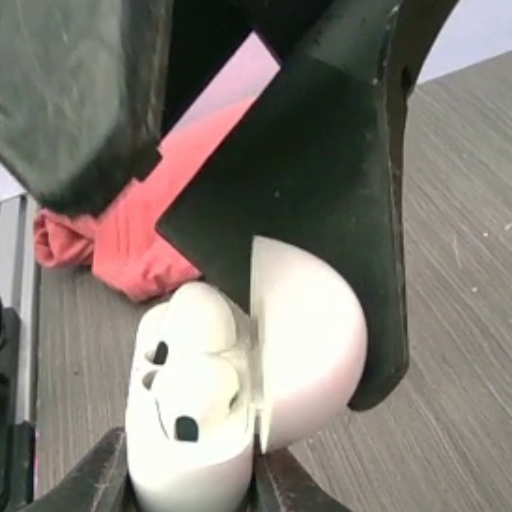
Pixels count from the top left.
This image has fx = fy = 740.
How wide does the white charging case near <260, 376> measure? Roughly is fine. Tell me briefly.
The breadth of the white charging case near <260, 376> is about 5 cm.

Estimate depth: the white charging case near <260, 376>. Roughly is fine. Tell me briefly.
In this image, the depth of the white charging case near <260, 376> is roughly 11 cm.

